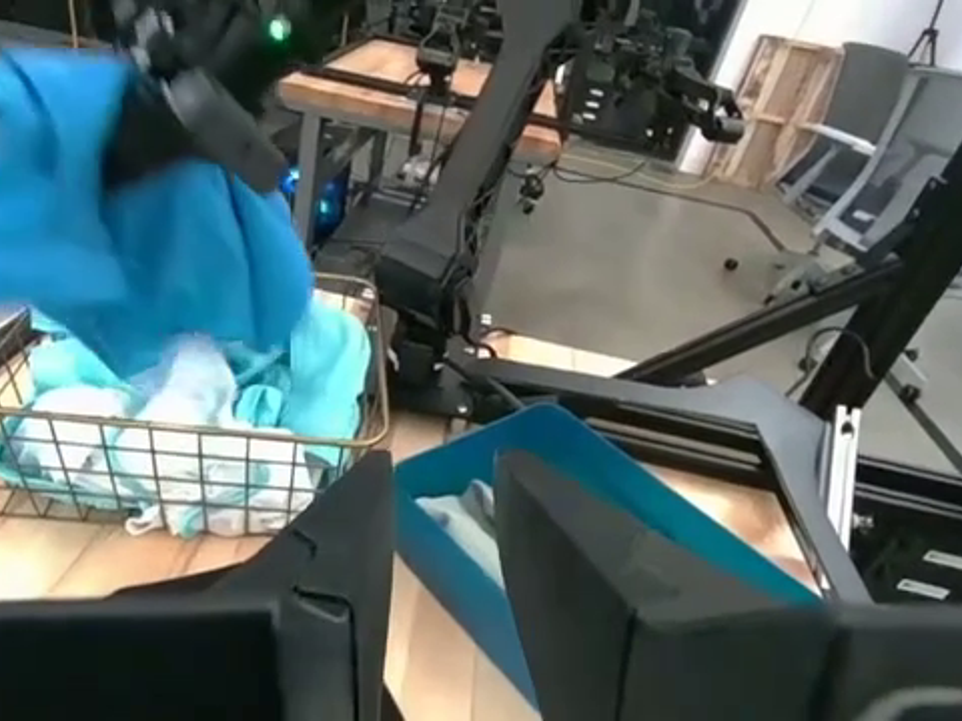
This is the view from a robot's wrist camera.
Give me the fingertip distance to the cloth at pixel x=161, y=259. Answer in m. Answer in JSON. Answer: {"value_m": 0.328}
